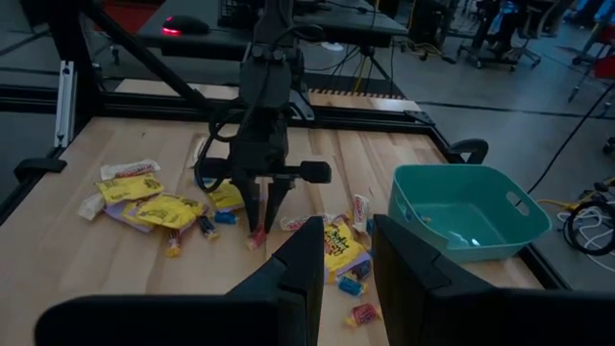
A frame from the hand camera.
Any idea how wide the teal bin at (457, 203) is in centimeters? 22 centimetres
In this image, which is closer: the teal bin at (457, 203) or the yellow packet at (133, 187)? The yellow packet
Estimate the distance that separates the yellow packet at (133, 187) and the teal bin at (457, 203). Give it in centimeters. 52 centimetres
